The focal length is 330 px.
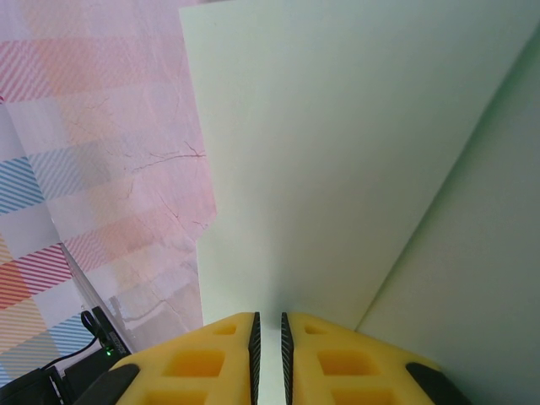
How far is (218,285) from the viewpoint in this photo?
0.126 metres

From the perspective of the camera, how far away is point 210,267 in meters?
0.127

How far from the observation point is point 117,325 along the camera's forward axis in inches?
16.21

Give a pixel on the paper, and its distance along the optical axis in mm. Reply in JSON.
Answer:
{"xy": [338, 152], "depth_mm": 64}

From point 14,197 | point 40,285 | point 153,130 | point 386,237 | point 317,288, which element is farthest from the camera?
point 40,285

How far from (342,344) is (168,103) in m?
0.086

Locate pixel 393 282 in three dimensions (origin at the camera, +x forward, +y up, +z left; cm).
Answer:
(6.4, -1.5, -2.5)

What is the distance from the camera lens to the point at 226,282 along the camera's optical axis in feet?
0.396

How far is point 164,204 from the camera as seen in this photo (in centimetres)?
13.9

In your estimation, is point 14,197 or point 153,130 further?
point 14,197

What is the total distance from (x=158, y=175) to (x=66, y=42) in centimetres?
9.3

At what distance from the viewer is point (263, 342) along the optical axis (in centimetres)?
11.4

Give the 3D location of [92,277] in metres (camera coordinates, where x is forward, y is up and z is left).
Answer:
(0.423, -0.094, 0.223)

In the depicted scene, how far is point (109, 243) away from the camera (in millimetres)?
260

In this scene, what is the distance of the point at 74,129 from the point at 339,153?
209 mm

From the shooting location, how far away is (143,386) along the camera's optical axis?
5.7 centimetres

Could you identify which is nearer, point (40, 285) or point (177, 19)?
point (177, 19)

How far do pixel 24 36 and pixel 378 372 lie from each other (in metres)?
0.292
